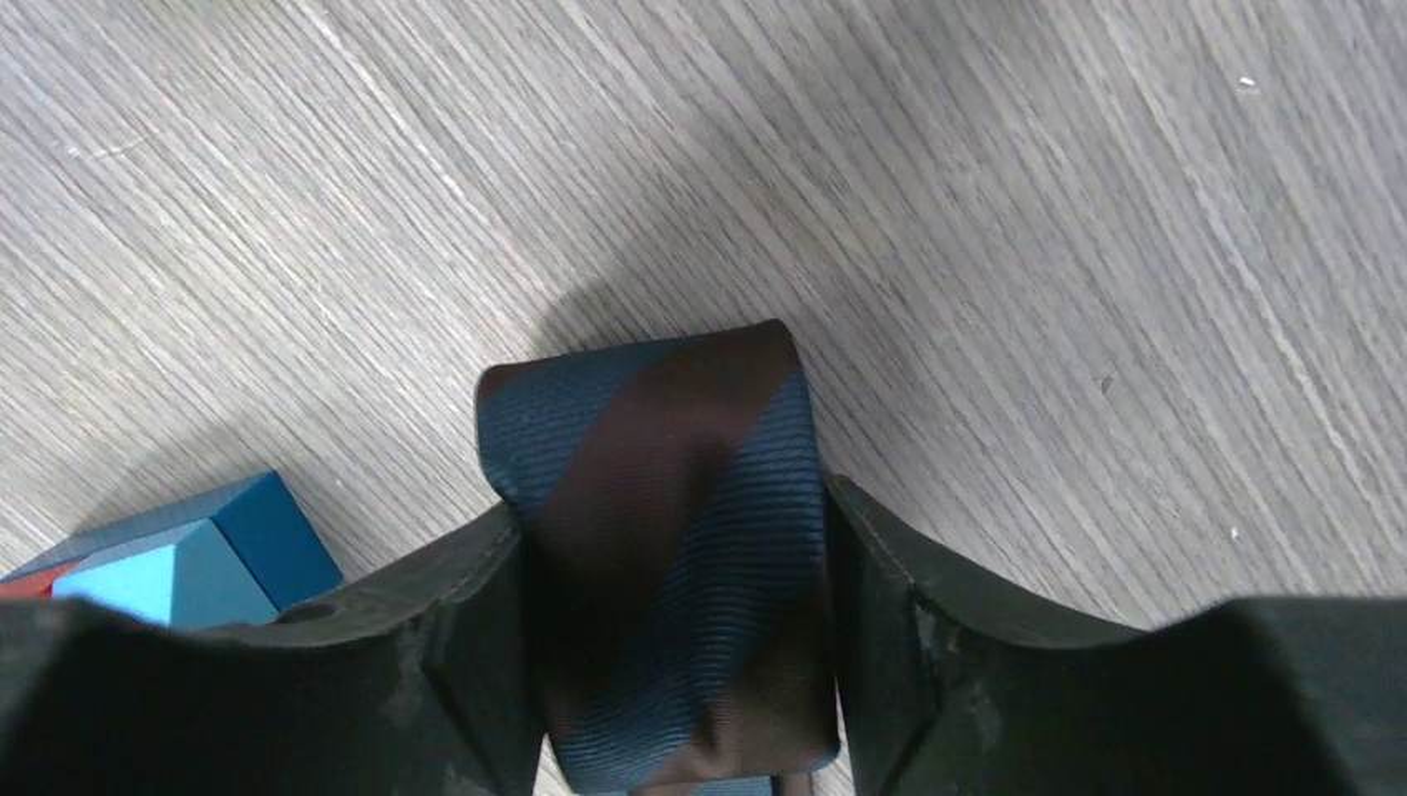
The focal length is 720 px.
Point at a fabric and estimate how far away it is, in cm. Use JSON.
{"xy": [647, 438], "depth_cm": 10.5}
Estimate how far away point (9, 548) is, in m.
0.18
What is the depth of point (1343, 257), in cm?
12.4
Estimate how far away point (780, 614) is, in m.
0.10
